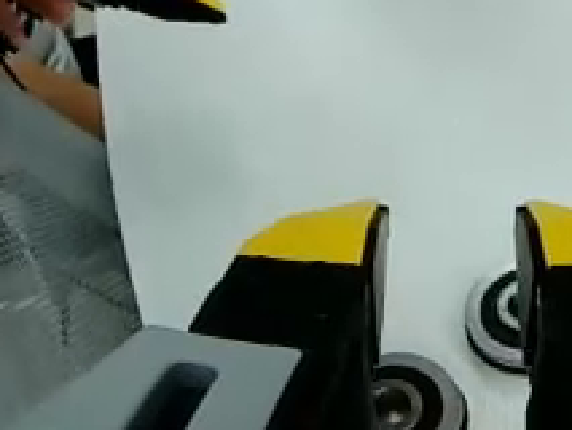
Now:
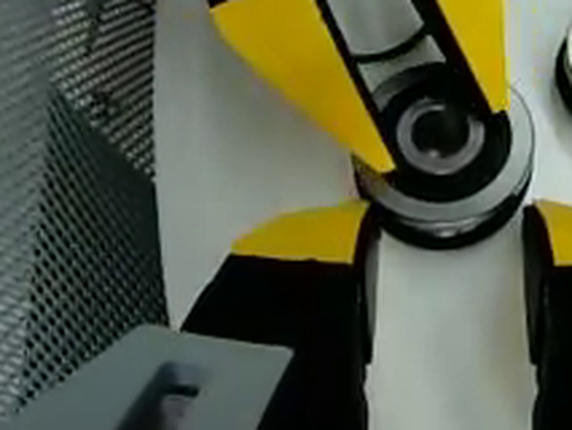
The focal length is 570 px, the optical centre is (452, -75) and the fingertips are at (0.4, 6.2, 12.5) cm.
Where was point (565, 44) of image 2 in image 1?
[466, 315]
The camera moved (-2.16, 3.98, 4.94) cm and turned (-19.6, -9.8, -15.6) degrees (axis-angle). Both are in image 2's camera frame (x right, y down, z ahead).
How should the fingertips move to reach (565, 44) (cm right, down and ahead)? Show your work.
Match in image 1: (466, 315)
Lens distortion: too large to triangulate
Estimated depth ≈ 14.4 cm
Right of the camera = (x - centre x) × depth / focal length = (565 - 452) × 14.4 / 570 = 2.9 cm
Down from the camera = (y - centre y) × depth / focal length = (44 - (-75)) × 14.4 / 570 = 3.0 cm
Offset = (right, down, depth) - fingertips = (2.9, 3.0, 14.4) - (0.4, 6.2, 12.5) = (2.5, -3.2, 1.9) cm
Between the fingers? no
